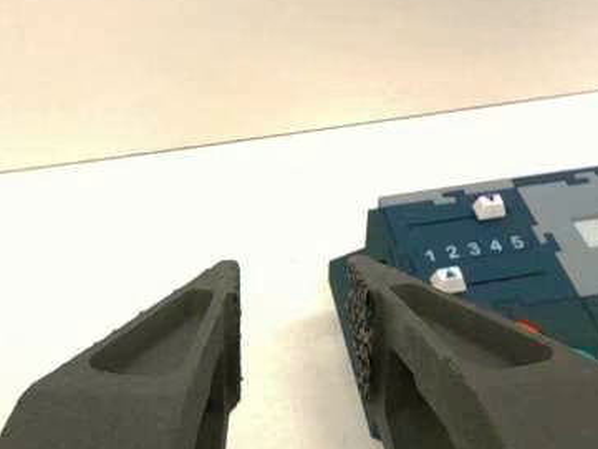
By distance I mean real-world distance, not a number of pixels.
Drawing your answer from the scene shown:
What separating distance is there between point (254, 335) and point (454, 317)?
0.452 meters

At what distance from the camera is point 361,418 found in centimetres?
50.6

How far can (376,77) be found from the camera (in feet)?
2.231

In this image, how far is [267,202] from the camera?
64.4 centimetres

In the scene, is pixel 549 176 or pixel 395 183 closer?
pixel 549 176

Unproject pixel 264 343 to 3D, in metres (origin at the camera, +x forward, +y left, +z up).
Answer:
(0.548, 0.027, -0.089)

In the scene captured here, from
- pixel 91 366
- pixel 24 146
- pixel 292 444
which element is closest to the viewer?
pixel 91 366

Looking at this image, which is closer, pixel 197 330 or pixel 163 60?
pixel 197 330

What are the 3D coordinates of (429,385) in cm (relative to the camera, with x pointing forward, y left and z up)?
(10.1, -1.8, -2.2)

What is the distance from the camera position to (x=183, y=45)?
616 millimetres

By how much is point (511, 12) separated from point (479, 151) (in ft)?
0.429

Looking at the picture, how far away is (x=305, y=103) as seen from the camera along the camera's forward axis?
685mm

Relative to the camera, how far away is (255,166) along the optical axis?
67.7 centimetres

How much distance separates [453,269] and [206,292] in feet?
1.185

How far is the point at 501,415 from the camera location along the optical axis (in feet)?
0.268

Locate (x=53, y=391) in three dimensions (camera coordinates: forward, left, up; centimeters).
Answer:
(8.2, 2.8, -1.9)

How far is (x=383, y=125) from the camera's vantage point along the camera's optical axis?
71.4 centimetres

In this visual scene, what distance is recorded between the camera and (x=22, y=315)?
56.4 centimetres

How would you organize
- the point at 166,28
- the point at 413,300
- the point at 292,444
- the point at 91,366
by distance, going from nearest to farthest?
1. the point at 91,366
2. the point at 413,300
3. the point at 292,444
4. the point at 166,28

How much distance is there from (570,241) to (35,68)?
44.9 centimetres

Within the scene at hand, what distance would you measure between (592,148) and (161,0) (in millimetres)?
418

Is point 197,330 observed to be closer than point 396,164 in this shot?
Yes

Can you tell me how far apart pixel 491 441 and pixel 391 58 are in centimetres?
61.6
